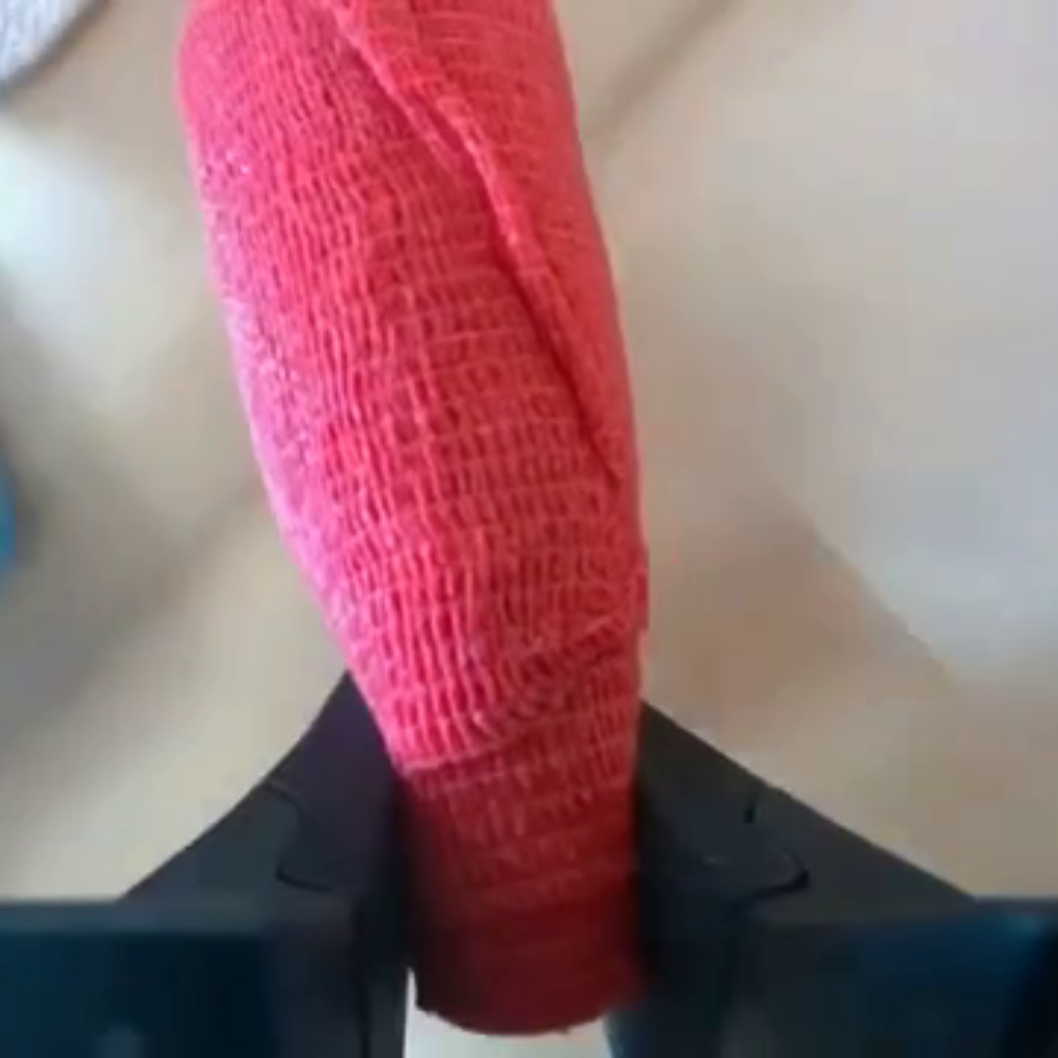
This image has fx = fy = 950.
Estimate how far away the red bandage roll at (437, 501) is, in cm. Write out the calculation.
Real size ≈ 3.0 cm
Edge pixels: (286, 534), (637, 459)
Apparent size = √((637 − 286)² + (534 − 459)²) = 359 px
Depth = focal length × real size ÷ apparent size = 950 × 3.0 ÷ 359 = 7.9 cm
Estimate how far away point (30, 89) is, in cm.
19.5
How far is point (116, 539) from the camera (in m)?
0.192
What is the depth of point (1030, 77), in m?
0.136
